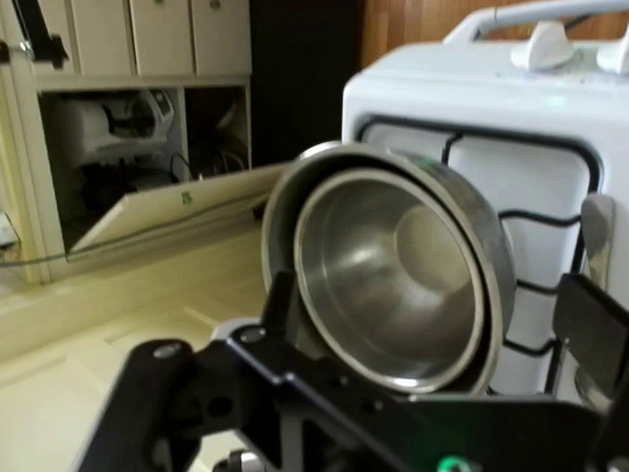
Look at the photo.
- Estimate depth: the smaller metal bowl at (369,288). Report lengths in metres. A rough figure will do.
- About 0.43 m
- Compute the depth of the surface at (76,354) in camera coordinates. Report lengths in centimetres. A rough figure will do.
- About 143 cm
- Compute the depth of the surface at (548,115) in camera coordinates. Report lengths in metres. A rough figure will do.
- About 0.37 m
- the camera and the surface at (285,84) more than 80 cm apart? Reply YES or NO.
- YES
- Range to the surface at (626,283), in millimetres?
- About 364 mm
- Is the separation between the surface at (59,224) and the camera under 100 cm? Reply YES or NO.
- NO
